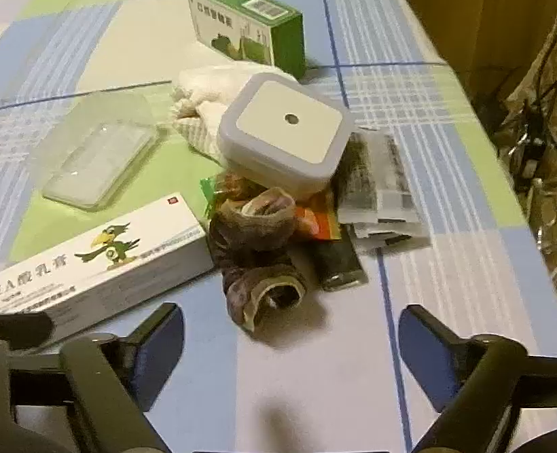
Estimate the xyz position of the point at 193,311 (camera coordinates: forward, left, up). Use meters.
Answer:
(0.257, 0.044, -0.044)

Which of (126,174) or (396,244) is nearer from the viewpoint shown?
(396,244)

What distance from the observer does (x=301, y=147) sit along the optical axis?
0.860 feet

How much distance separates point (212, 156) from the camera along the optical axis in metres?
0.325

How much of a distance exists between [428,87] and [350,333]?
220 mm

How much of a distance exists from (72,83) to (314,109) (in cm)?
24.9

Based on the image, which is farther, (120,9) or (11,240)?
(120,9)

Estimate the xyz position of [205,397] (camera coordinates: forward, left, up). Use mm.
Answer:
(226, 34, -80)

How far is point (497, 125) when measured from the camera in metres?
0.742

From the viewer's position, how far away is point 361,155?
289mm

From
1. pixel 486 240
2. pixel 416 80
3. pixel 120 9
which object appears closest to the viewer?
pixel 486 240

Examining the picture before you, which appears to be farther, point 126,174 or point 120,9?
point 120,9

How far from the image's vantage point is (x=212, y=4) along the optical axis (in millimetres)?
377

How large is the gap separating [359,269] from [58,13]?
18.64 inches

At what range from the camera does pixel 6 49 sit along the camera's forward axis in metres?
0.471

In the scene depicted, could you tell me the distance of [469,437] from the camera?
63 millimetres

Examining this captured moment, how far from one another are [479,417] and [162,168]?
29.3 centimetres

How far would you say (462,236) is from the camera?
0.275 metres

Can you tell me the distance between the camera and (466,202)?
29.1 centimetres

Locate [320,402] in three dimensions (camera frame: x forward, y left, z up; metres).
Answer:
(0.221, -0.019, -0.080)

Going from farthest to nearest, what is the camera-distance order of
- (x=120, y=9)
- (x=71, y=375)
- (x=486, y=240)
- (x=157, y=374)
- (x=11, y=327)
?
(x=120, y=9), (x=486, y=240), (x=11, y=327), (x=157, y=374), (x=71, y=375)

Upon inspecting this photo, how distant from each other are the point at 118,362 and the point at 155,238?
0.529 ft

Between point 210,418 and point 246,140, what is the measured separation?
0.137 m
